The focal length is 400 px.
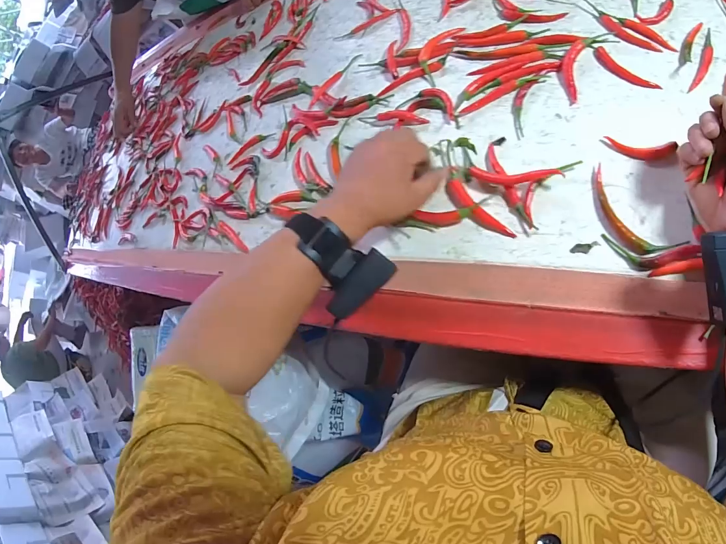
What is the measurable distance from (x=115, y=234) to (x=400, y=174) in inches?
29.94

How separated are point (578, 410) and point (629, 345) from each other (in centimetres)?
9.6

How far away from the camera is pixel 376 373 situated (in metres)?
0.759

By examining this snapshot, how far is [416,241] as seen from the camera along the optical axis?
0.403 metres

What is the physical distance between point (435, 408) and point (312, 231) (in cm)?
24.2

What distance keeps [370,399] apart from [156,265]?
467 mm

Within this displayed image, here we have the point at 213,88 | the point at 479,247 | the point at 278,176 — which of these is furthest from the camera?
the point at 213,88

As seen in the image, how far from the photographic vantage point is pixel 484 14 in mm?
419

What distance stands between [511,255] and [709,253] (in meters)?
0.183

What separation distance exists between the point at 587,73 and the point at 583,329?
277 millimetres

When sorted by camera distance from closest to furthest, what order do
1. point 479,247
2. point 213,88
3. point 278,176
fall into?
point 479,247
point 278,176
point 213,88

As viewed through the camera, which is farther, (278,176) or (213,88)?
(213,88)

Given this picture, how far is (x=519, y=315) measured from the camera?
0.325 meters

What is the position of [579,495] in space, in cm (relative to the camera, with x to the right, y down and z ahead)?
(10.7, 11.8, 16.1)

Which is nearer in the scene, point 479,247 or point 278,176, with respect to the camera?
point 479,247

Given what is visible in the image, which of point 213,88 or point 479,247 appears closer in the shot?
point 479,247

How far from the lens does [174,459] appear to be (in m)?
0.203

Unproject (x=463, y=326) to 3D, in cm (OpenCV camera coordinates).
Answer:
(8.9, 4.9, 34.6)

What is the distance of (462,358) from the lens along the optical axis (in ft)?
1.621

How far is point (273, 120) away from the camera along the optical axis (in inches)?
21.87

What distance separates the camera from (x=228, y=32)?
2.379 ft

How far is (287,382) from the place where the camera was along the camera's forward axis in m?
0.537

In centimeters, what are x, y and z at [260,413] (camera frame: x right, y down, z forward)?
(-14.3, 18.3, 49.8)
